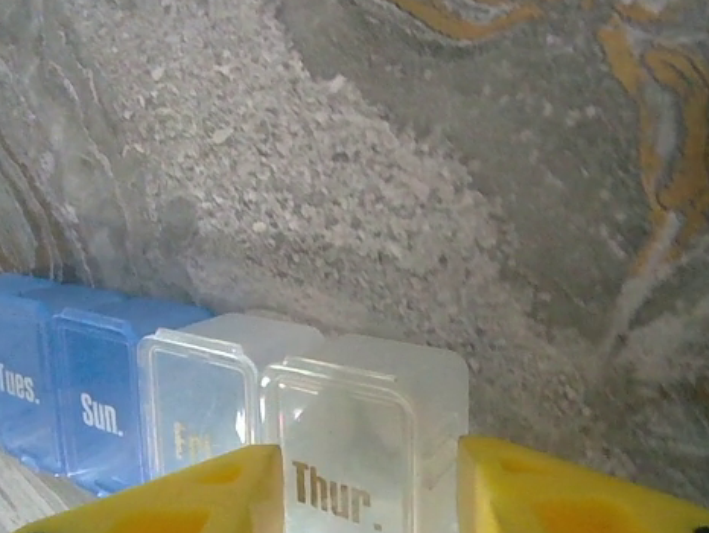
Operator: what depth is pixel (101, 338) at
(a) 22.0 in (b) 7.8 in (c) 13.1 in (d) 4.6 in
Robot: d
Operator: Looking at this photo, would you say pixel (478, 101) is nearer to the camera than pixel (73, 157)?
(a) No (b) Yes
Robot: b
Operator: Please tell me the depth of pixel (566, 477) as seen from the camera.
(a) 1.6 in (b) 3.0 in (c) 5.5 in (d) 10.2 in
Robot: b
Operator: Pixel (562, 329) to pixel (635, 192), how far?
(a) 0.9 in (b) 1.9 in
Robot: a
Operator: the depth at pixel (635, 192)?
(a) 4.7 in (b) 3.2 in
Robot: b
